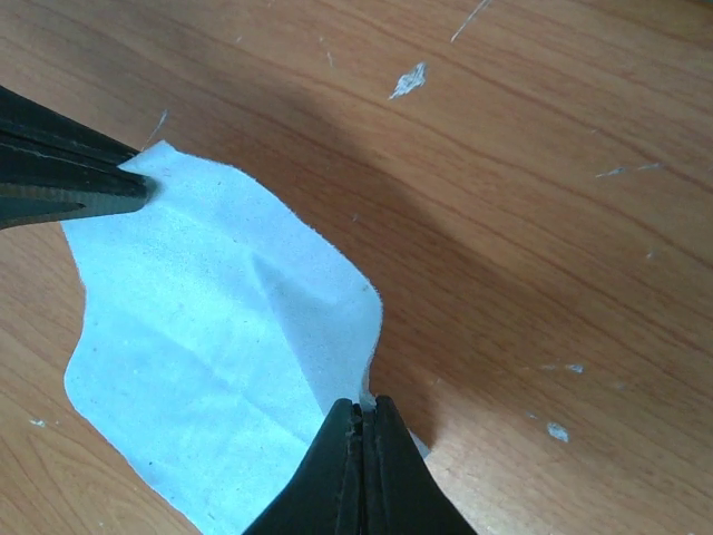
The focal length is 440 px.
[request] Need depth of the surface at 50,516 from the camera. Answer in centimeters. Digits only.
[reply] 18.2
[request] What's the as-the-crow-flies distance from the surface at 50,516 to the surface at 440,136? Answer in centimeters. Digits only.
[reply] 21.7
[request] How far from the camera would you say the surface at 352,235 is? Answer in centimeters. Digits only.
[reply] 13.8
